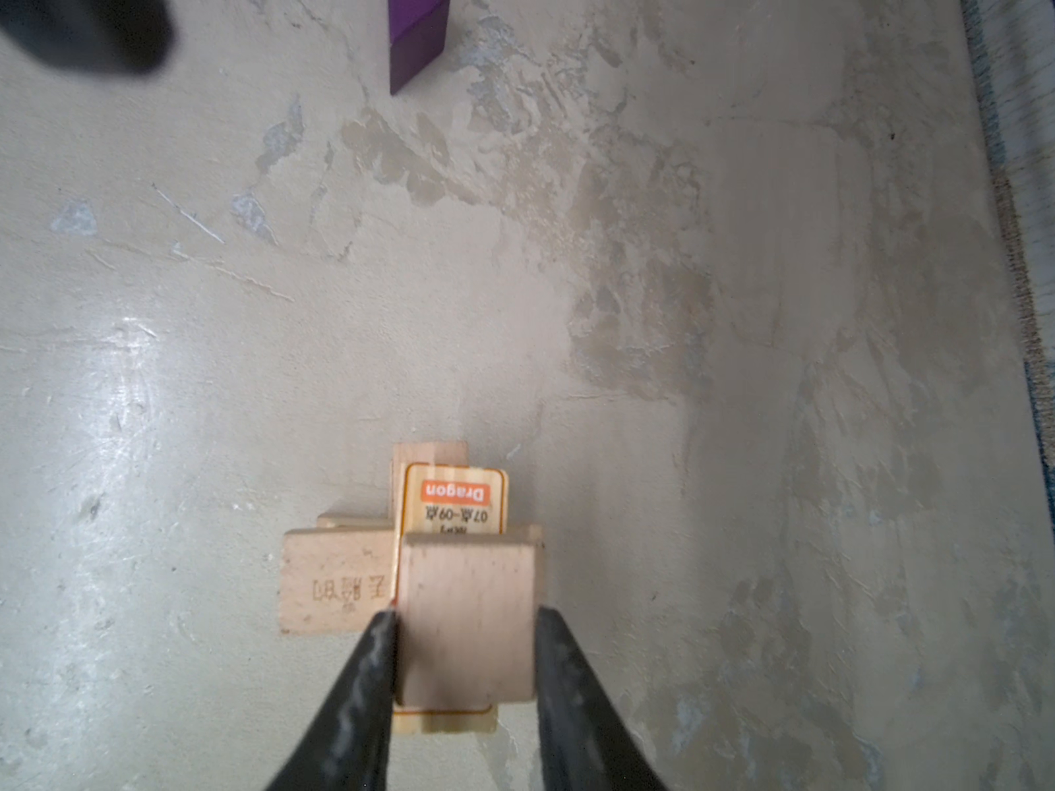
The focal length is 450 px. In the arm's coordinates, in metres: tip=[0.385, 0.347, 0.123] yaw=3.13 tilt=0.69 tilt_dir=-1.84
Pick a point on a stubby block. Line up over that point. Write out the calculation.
Stubby block: at (470, 575)
Where the gripper would land: (460, 643)
Gap right in the picture ~ 0.001 m
Gap up in the picture ~ 0.014 m
Picture right, in the arm's axes = (cos(yaw), sin(yaw)) = (cos(3.13), sin(3.13)) = (-1.000, 0.012)
Picture up, in the arm's axes = (-sin(yaw), cos(yaw)) = (-0.012, -1.000)
Move = gap right * picture right + gap up * picture up = 0.001 * (-1.000, 0.012) + 0.014 * (-0.012, -1.000) = (-0.001, -0.014) m
Target = tip + move = (0.385, 0.347) + (-0.001, -0.014) = (0.384, 0.333) m
Distance to move = sqrt((-0.001)**2 + (-0.014)**2) = 0.014 m
Lined up already (within 0.02 m)? 0.014 < 0.02, so yes
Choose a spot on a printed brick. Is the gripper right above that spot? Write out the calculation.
Printed brick: at (453, 503)
Where the gripper would land: (460, 643)
Gap right in the picture ~ 0.002 m
Gap up in the picture ~ 0.026 m
Picture right, in the arm's axes = (cos(yaw), sin(yaw)) = (cos(3.13), sin(3.13)) = (-1.000, 0.012)
Picture up, in the arm's axes = (-sin(yaw), cos(yaw)) = (-0.012, -1.000)
Move = gap right * picture right + gap up * picture up = 0.002 * (-1.000, 0.012) + 0.026 * (-0.012, -1.000) = (-0.002, -0.026) m
Target = tip + move = (0.385, 0.347) + (-0.002, -0.026) = (0.383, 0.321) m
Distance to move = sqrt((-0.002)**2 + (-0.026)**2) = 0.026 m
Lined up (within 0.02 m)? 0.026 >= 0.02, so no
